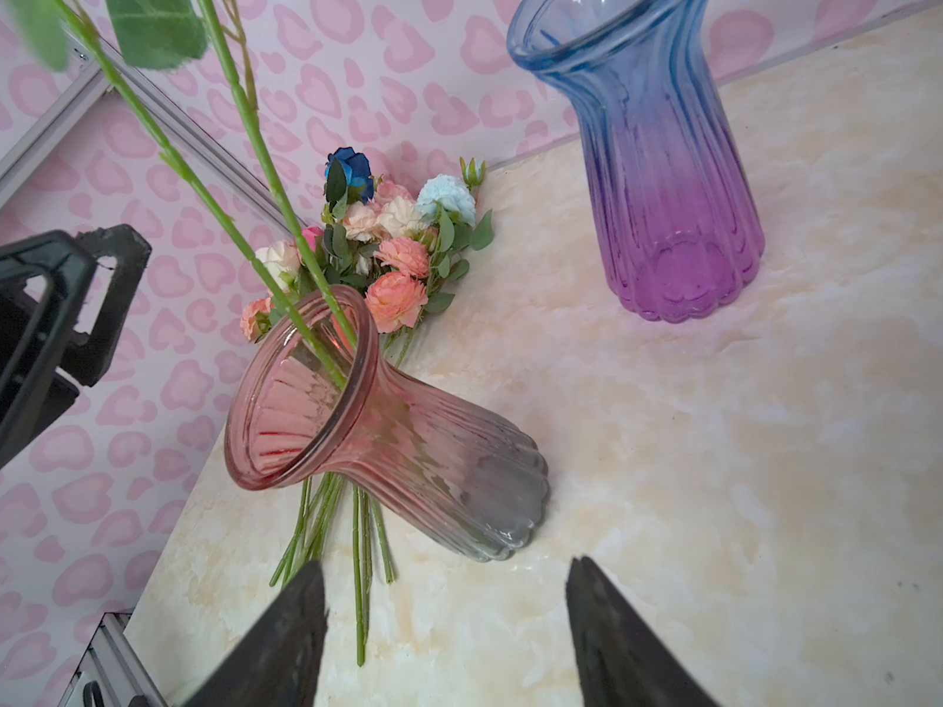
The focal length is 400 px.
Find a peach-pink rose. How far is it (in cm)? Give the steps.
Location: (398, 296)
Opposite edges: (390, 273), (402, 325)
Apparent size = √((402 - 390)² + (325 - 273)²) = 53 px
Physical size ≈ 5.9 cm
Distance = focal length × physical size / apparent size = 400 × 5.9 / 53 = 44.5 cm
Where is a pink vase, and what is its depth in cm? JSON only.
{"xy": [441, 458], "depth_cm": 22.9}
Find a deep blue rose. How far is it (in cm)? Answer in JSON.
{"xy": [355, 163], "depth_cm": 52.7}
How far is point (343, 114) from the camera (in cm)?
60.7
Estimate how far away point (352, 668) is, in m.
0.341
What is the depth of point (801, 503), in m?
0.224
